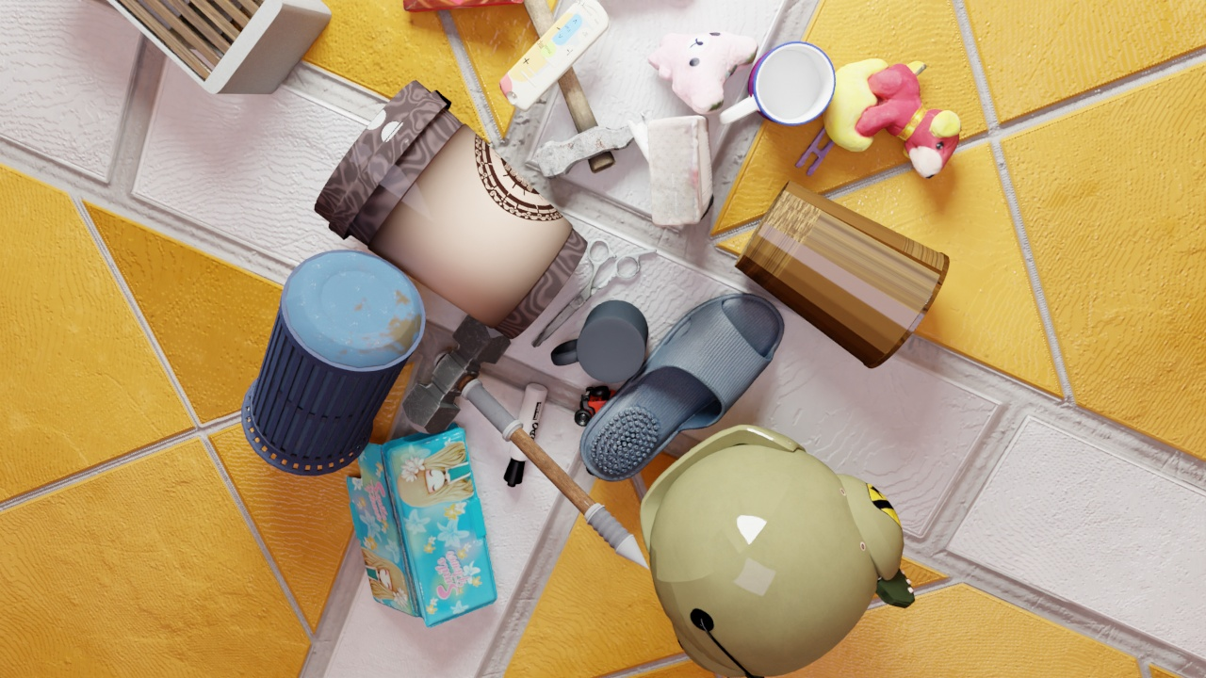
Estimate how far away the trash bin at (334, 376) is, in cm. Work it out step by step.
Edges: (380, 258), (274, 466)
True span ~ 23.3 cm
Apparent span = sqrt((380 - 274)**2 + (466 - 258)**2) = 233 px
Focal length ~ 860 px
Depth = focal length * true span / apparent span = 860 * 23.3 / 233 = 86.0 cm
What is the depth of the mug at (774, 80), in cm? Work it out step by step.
Edges: (721, 113), (823, 113)
True span ~ 9.8 cm
Apparent span = 823 - 721 = 102 px
Depth = focal length * true span / apparent span = 860 * 9.8 / 102 = 82.6 cm
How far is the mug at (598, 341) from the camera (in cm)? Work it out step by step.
Edges: (622, 300), (558, 365)
True span ~ 9.7 cm
Apparent span = sqrt((622 - 558)**2 + (365 - 300)**2) = 91 px
Depth = focal length * true span / apparent span = 860 * 9.7 / 91 = 91.7 cm
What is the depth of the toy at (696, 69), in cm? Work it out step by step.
Edges: (648, 58), (755, 58)
True span ~ 10.5 cm
Apparent span = 755 - 648 = 107 px
Depth = focal length * true span / apparent span = 860 * 10.5 / 107 = 84.4 cm
